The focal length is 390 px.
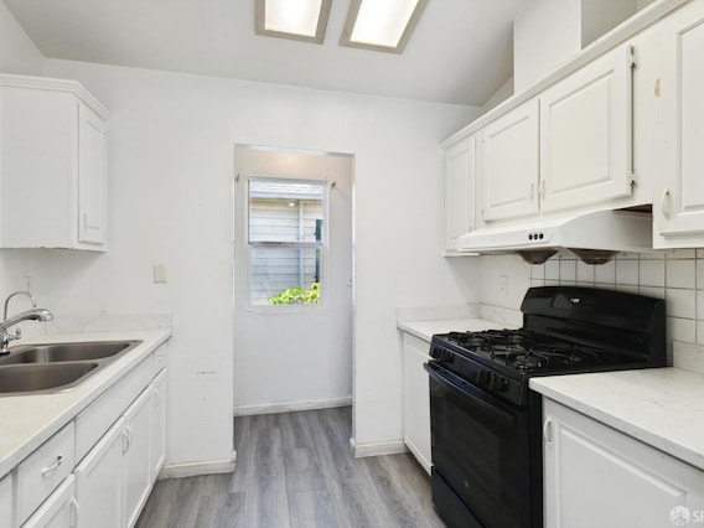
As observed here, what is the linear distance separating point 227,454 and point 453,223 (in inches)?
82.9

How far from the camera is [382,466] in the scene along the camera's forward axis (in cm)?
252

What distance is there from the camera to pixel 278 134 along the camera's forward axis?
101 inches

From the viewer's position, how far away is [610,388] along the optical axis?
50.0 inches

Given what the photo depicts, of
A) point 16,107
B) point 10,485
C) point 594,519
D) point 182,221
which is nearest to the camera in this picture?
point 10,485

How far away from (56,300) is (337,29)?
7.30 feet

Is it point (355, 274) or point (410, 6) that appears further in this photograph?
point (355, 274)

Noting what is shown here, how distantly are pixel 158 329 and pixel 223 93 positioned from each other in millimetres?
1530

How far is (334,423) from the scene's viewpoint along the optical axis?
3203 mm

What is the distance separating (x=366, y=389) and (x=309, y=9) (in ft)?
7.69

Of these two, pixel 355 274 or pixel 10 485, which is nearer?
pixel 10 485

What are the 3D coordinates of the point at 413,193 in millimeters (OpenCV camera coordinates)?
(441, -502, 2770)

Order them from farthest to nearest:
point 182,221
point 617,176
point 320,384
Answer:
point 320,384
point 182,221
point 617,176

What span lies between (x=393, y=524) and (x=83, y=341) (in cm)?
184

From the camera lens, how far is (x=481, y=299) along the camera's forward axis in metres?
2.89

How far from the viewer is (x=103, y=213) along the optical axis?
88.0 inches

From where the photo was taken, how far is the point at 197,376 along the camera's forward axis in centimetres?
244

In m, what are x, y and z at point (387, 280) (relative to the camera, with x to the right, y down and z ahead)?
(0.25, 0.12, 2.73)

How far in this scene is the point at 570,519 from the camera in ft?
4.02

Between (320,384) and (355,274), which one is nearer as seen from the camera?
(355,274)

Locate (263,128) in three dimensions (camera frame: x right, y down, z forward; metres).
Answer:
(-0.58, -0.89, 2.54)

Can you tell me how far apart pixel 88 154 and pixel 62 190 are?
27 cm

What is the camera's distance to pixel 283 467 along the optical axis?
8.20ft
